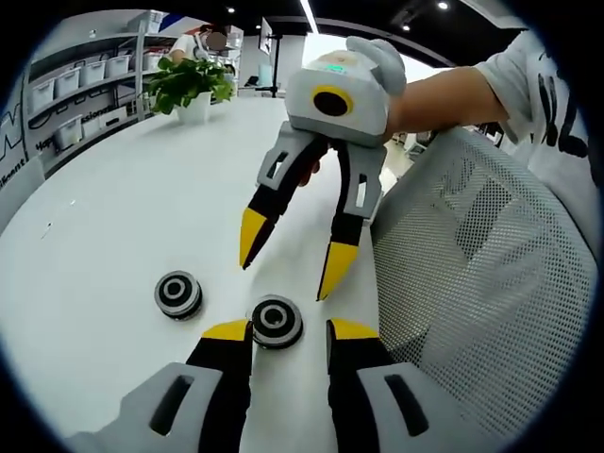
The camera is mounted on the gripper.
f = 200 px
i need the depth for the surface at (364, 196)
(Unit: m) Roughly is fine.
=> Close to 0.14 metres.
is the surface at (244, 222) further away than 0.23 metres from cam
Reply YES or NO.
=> NO
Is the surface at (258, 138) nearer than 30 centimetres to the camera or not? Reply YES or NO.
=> NO
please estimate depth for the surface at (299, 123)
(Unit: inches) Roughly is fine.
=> Estimated at 6 inches.
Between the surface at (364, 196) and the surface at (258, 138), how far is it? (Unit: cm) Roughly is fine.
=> Around 44 centimetres, point to point.
